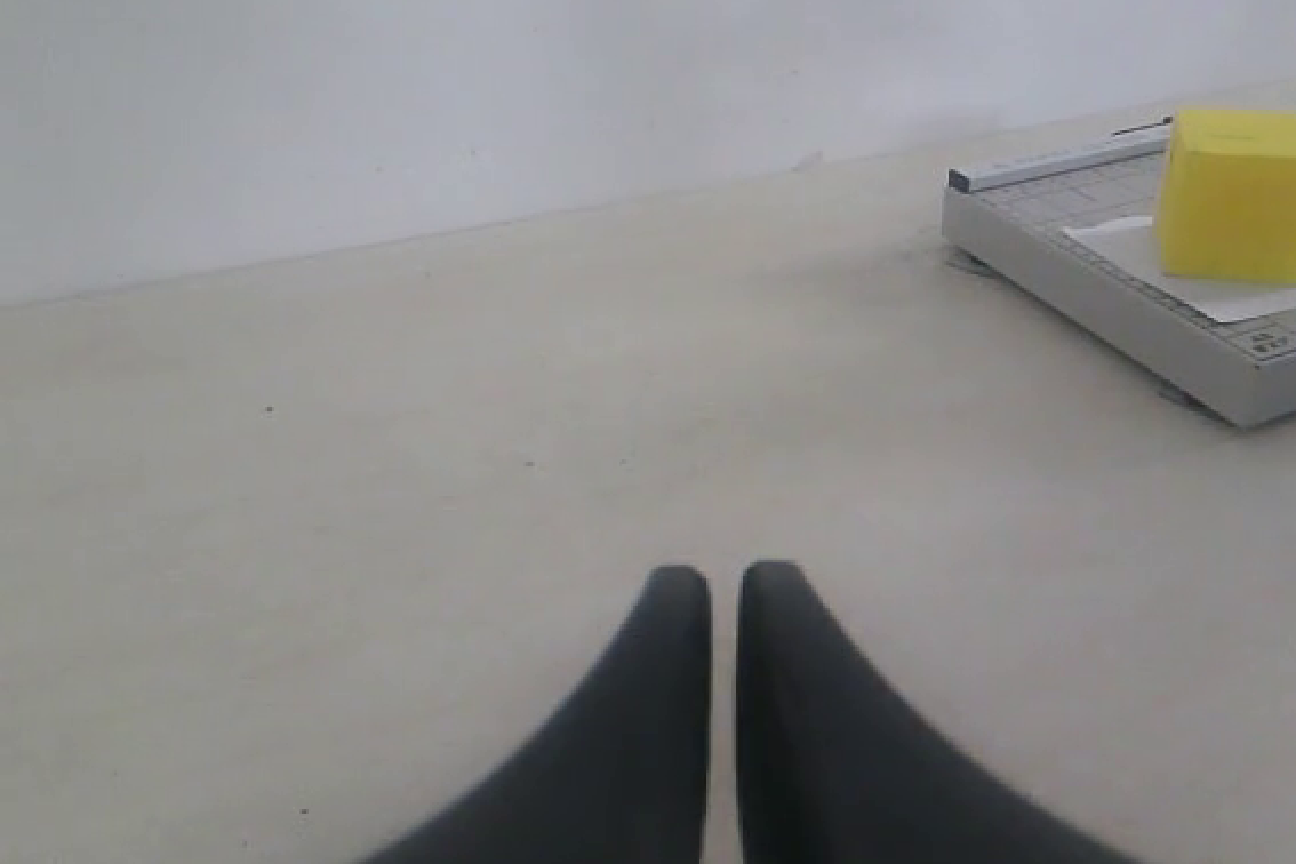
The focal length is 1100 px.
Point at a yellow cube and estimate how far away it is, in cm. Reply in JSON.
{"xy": [1251, 174], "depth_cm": 48.1}
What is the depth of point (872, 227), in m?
0.657
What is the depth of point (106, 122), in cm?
57.7
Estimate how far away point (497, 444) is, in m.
0.473
